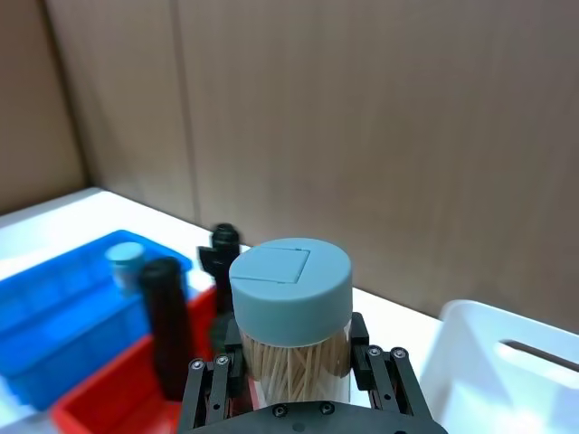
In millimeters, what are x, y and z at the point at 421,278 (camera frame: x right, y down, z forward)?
(184, 85, 490)

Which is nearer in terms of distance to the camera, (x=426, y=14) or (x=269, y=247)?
(x=269, y=247)

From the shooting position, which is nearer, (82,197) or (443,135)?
(443,135)

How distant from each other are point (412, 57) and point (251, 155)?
0.285m

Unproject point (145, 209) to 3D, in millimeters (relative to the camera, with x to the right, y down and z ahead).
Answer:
(-321, -19, 799)

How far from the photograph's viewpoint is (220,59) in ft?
1.775

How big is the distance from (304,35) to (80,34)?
51.2 centimetres

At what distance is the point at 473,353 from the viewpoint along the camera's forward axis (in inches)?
14.57

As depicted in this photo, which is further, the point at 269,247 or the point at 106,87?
the point at 106,87

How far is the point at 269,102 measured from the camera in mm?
521

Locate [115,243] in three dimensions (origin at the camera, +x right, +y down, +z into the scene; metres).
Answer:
(-0.275, 0.042, 0.565)

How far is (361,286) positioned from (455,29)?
0.364 meters

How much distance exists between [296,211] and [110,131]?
1.579ft

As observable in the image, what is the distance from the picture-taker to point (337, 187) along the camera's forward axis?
0.510m

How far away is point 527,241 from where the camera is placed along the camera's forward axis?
39.0 centimetres

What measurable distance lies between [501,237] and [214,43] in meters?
0.474

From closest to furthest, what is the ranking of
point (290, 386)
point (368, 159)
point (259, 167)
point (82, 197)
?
1. point (290, 386)
2. point (368, 159)
3. point (259, 167)
4. point (82, 197)

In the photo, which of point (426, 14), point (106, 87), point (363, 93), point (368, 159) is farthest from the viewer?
point (106, 87)

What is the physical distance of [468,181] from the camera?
40.3 centimetres

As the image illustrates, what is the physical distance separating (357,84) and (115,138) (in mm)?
573

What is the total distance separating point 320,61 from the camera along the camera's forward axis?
0.452 m

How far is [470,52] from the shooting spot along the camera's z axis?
1.163 ft

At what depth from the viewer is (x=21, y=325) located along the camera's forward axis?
0.470m
